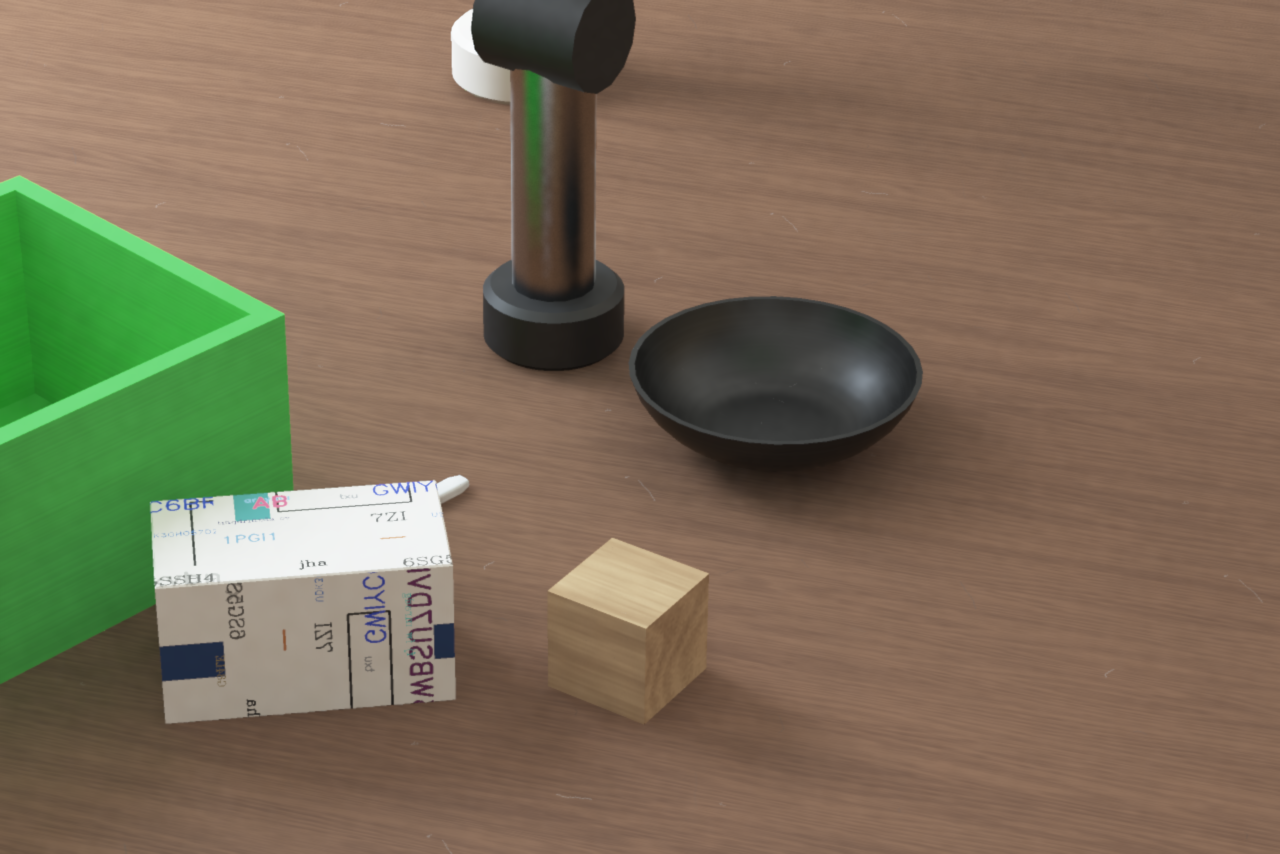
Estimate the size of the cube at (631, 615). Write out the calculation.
Actual size ≈ 7.2 cm
Endpoints: (598, 705), (654, 554)
Apparent size = √((654 − 598)² + (705 − 554)²) = 161 px
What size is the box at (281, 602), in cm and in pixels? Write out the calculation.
Actual size ≈ 12.7 cm
Endpoints: (157, 612), (452, 590)
Apparent size = √((452 − 157)² + (612 − 590)²) = 296 px
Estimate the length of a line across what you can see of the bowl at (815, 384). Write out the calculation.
Actual size ≈ 14.4 cm
Endpoints: (633, 384), (921, 384)
Apparent size = 921 − 633 = 288 px
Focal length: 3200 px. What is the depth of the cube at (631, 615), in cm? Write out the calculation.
Depth = focal length × actual size ÷ apparent size = 3200 × 7.2 ÷ 161 = 143.1 cm
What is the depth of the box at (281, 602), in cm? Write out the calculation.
Depth = focal length × actual size ÷ apparent size = 3200 × 12.7 ÷ 296 = 137.3 cm
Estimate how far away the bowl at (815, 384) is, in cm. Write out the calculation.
Depth = focal length × actual size ÷ apparent size = 3200 × 14.4 ÷ 288 = 160.0 cm
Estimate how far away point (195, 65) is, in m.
1.992
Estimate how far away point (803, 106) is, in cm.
195.3
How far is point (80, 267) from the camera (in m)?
1.567
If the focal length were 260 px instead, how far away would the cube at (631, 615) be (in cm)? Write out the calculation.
Depth = focal length × actual size ÷ apparent size = 260 × 7.2 ÷ 161 = 11.6 cm
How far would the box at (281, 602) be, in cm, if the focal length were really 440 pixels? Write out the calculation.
Depth = focal length × actual size ÷ apparent size = 440 × 12.7 ÷ 296 = 18.9 cm
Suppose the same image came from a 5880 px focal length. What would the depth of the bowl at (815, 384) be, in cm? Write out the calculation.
Depth = focal length × actual size ÷ apparent size = 5880 × 14.4 ÷ 288 = 294.0 cm
